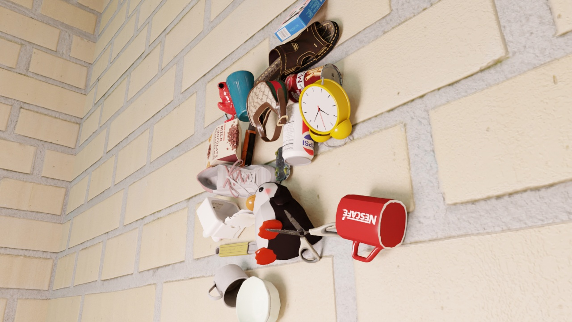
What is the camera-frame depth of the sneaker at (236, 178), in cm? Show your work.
Opposite edges: (197, 179), (276, 179)
Real size across the line of sight ≈ 20.0 cm
Apparent size = 276 - 197 = 79 px
Focal length ≈ 410 px
Depth = focal length · real size / apparent size = 410 · 20.0 / 79 = 103.8 cm
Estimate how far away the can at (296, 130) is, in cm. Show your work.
Opposite edges: (298, 103), (298, 165)
Real size across the line of sight ≈ 14.4 cm
Apparent size = 165 - 103 = 62 px
Depth = focal length · real size / apparent size = 410 · 14.4 / 62 = 95.2 cm
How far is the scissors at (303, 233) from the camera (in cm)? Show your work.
Opposite edges: (264, 221), (320, 259)
Real size across the line of sight ≈ 13.3 cm
Apparent size = √((320 - 264)² + (259 - 221)²) = 68 px
Depth = focal length · real size / apparent size = 410 · 13.3 / 68 = 80.2 cm
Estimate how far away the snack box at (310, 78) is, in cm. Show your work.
Opposite edges: (287, 91), (339, 70)
Real size across the line of sight ≈ 12.8 cm
Apparent size = √((339 - 287)² + (91 - 70)²) = 56 px
Depth = focal length · real size / apparent size = 410 · 12.8 / 56 = 93.7 cm
